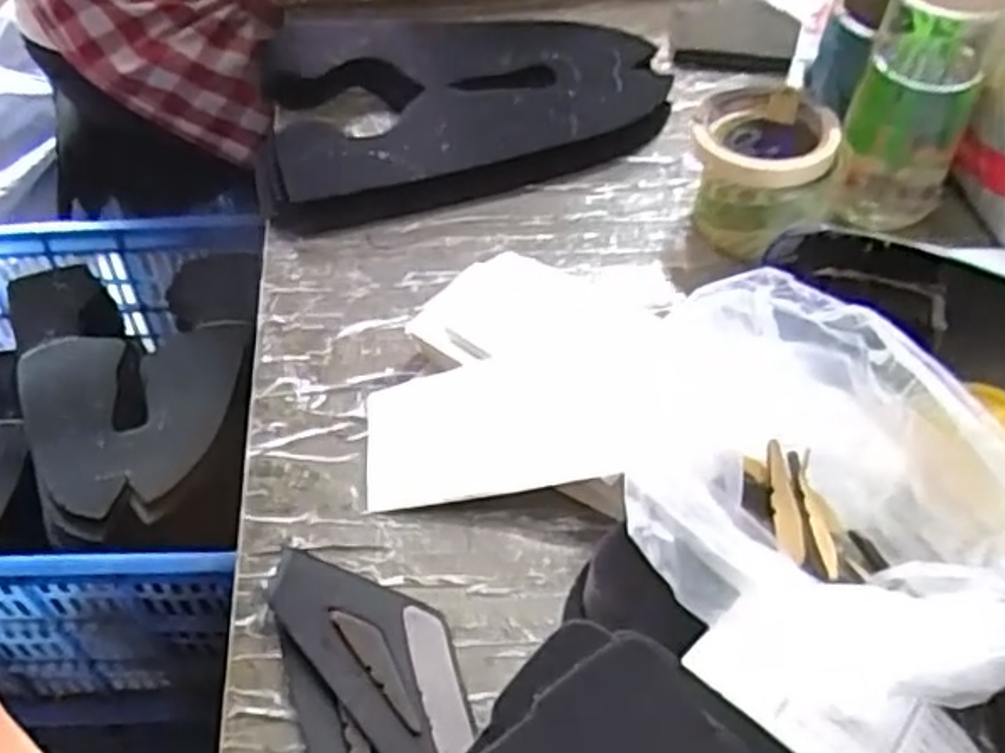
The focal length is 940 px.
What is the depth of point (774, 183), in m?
0.614
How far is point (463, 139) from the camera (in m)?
0.754
